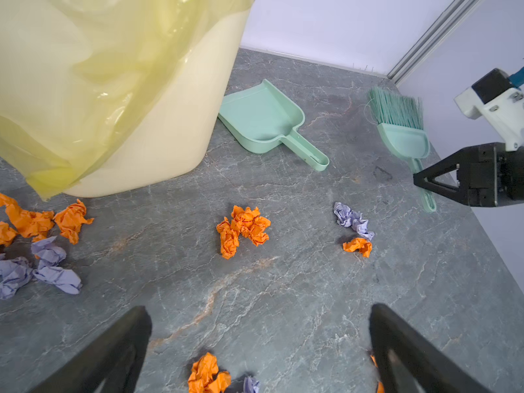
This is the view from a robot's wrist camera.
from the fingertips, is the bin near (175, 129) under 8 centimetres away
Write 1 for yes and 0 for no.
0
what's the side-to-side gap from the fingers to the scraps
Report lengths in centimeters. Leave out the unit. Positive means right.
-0.9
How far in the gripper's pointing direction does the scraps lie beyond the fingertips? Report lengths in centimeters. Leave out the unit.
16.7
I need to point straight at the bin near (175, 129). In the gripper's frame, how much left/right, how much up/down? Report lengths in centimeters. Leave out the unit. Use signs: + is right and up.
-6.9, 4.6
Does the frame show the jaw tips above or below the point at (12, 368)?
above
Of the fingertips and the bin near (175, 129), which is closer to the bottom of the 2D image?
the fingertips
